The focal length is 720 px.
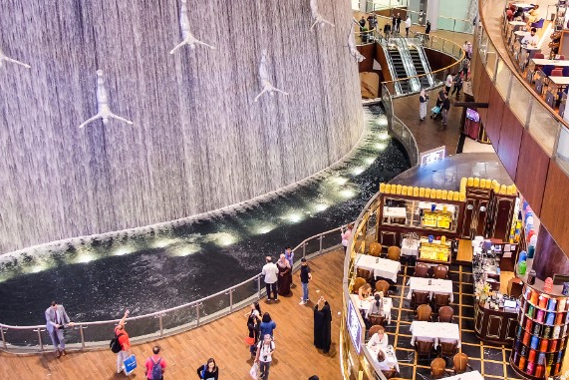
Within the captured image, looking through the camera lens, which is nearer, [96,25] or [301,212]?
[96,25]

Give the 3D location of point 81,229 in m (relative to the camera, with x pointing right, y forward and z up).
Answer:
(-4.51, 16.47, -0.87)

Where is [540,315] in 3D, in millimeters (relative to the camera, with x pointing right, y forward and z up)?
(4449, 12235, -2173)

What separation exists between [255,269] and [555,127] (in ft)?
25.0

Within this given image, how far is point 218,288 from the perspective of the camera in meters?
15.1

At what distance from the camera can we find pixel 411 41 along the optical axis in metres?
27.3

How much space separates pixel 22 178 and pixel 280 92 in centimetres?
637

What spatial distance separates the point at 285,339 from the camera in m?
13.3

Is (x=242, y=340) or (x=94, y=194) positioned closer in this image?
(x=242, y=340)

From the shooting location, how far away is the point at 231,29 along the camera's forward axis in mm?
16771

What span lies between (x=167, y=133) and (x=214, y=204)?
228cm

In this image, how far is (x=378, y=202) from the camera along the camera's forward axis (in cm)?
1632

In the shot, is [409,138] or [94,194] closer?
[94,194]

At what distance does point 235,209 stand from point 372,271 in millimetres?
4522

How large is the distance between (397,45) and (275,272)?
15215 millimetres

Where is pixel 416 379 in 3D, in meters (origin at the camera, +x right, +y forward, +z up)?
(2.33, 12.61, -3.31)

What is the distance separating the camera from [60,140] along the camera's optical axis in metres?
15.6

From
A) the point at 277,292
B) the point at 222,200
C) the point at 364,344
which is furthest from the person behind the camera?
the point at 222,200

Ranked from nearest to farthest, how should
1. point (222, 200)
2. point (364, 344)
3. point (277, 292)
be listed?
point (364, 344) → point (277, 292) → point (222, 200)

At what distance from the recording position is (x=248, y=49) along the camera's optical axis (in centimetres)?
1720

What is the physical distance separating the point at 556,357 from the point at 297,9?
406 inches

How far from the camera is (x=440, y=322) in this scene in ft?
43.9

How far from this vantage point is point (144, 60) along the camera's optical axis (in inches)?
628
